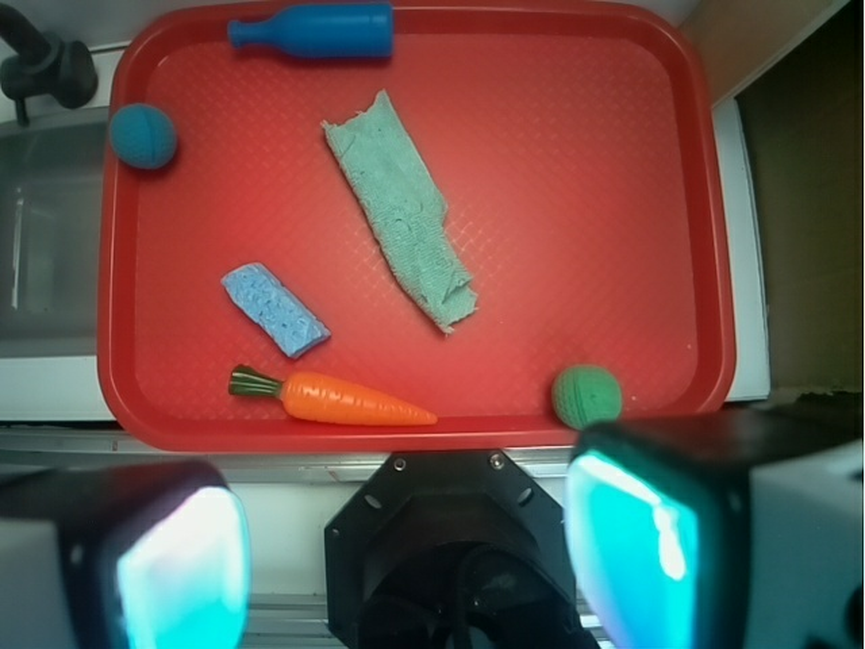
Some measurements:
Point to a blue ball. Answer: [145, 135]
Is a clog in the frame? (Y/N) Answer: N
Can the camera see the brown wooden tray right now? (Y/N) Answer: N
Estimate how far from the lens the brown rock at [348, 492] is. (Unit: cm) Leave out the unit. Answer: No brown rock in this image
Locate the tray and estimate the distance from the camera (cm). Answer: [607, 203], 30.6 centimetres
